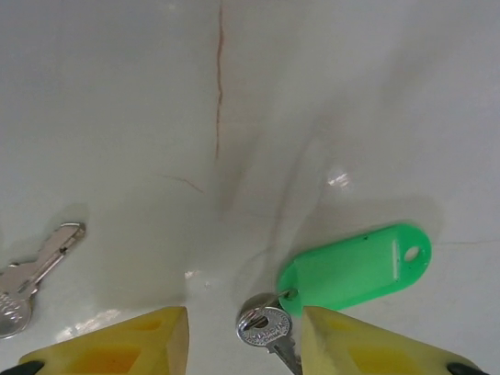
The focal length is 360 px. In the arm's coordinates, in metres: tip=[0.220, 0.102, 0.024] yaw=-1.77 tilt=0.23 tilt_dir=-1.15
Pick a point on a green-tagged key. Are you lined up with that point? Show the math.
Green-tagged key: pixel (266, 327)
Going straight down, the gripper lands at: (239, 302)
Error right in the picture ≈ 0.008 m
Error up in the picture ≈ -0.010 m
Picture right, in the arm's axes = (cos(yaw), sin(yaw)) = (cos(-1.77), sin(-1.77)) = (-0.198, -0.980)
Picture up, in the arm's axes = (-sin(yaw), cos(yaw)) = (0.980, -0.198)
Move = error right × picture right + error up × picture up = 0.008 × (-0.198, -0.980) + (-0.010) × (0.980, -0.198) = (-0.011, -0.006) m
Goal = tip + move = (0.220, 0.102) + (-0.011, -0.006) = (0.209, 0.096) m
Distance to move = √((-0.011)² + (-0.006)²) = 0.013 m
Lined up (within 0.02 m)? 0.013 < 0.02, so yes
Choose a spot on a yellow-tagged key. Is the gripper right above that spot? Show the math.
Yellow-tagged key: pixel (17, 289)
Going straight down, the gripper lands at: (239, 302)
Error right in the picture ≈ -0.056 m
Error up in the picture ≈ 0.012 m
Picture right, in the arm's axes = (cos(yaw), sin(yaw)) = (cos(-1.77), sin(-1.77)) = (-0.198, -0.980)
Picture up, in the arm's axes = (-sin(yaw), cos(yaw)) = (0.980, -0.198)
Move = error right × picture right + error up × picture up = -0.056 × (-0.198, -0.980) + 0.012 × (0.980, -0.198) = (0.023, 0.053) m
Goal = tip + move = (0.220, 0.102) + (0.023, 0.053) = (0.243, 0.155) m
Distance to move = √(0.023² + 0.053²) = 0.058 m
Lined up (within 0.02 m)? 0.058 ≥ 0.02, so no
